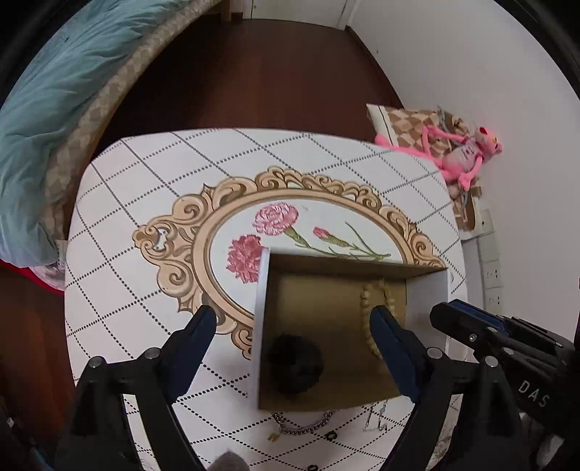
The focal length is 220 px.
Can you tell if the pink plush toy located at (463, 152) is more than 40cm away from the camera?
yes
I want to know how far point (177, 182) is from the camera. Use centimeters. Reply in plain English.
Point (177, 182) lies at roughly 23.2cm from the camera.
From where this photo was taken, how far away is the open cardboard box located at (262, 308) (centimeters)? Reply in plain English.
Looking through the camera, the open cardboard box located at (262, 308) is about 14.6cm away.
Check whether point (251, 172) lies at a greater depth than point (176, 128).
no
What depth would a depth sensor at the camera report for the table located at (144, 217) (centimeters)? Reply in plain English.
From the look of it, the table located at (144, 217) is 21.5cm from the camera.
